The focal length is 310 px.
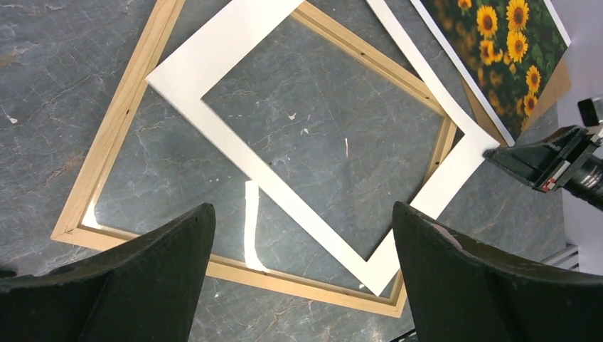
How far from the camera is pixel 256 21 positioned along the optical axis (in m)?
0.355

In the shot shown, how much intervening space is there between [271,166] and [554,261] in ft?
2.177

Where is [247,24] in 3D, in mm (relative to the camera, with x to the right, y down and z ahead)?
(-68, -168, 350)

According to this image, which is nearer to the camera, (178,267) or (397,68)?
(178,267)

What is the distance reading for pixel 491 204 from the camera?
0.554m

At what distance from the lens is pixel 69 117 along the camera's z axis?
0.285 m

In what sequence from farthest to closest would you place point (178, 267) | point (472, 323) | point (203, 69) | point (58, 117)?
1. point (203, 69)
2. point (58, 117)
3. point (178, 267)
4. point (472, 323)

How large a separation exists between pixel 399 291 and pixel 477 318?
0.414 metres

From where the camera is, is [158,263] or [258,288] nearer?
[158,263]

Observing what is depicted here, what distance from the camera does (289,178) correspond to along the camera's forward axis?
1.253ft

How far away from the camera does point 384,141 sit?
17.43 inches

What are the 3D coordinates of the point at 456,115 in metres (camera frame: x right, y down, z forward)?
(0.246, -0.093, 0.501)

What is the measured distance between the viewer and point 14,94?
0.268 m

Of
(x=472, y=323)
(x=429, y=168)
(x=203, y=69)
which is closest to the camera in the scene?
(x=472, y=323)

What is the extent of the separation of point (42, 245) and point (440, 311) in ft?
1.114

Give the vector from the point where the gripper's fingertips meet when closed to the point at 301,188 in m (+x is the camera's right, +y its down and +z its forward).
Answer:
(-0.004, 0.002, 0.240)

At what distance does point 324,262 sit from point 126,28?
0.347 metres

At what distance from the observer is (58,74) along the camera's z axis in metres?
0.280

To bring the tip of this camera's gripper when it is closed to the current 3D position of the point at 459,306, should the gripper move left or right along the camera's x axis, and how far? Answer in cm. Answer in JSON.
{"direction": "right", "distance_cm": 4.4}

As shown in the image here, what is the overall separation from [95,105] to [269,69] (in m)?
0.184

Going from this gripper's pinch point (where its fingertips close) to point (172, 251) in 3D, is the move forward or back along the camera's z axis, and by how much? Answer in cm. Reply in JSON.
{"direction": "back", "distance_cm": 4.9}

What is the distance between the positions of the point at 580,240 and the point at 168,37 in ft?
2.899

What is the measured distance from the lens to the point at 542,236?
626 mm

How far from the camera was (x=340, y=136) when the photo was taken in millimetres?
412

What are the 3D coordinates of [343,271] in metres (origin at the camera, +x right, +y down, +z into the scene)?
(0.051, 0.136, 0.421)

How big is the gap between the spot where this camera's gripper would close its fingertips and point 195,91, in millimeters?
240

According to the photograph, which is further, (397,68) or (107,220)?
(397,68)
